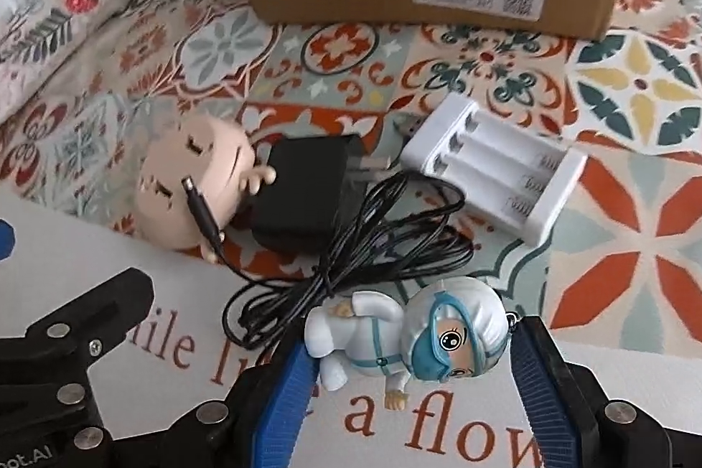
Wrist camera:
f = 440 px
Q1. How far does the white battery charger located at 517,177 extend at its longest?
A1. 7.5cm

